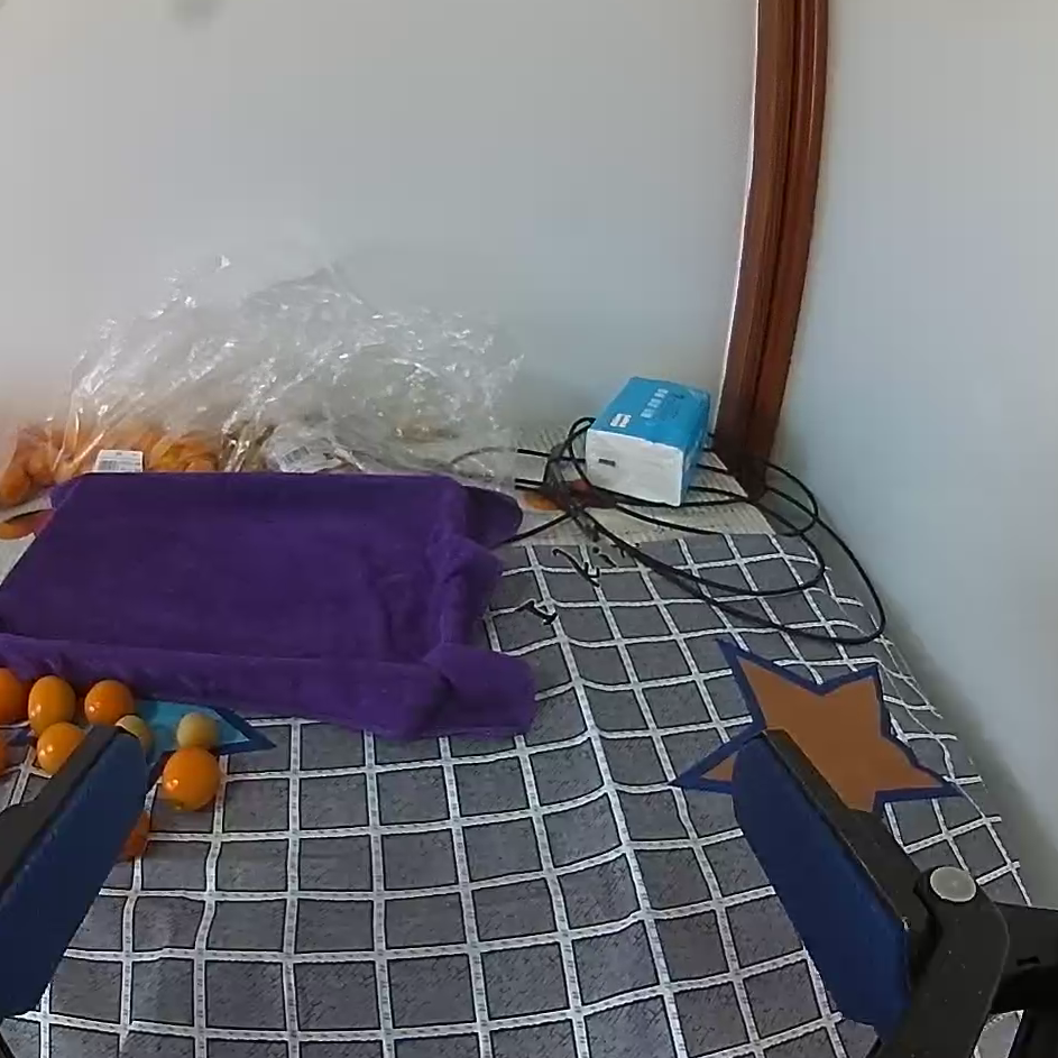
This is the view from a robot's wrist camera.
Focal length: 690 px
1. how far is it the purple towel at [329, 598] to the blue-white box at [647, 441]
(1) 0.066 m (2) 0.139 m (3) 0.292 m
3
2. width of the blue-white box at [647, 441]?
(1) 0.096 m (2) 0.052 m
1
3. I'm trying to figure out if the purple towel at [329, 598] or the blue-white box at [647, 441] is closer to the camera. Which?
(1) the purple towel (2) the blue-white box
1
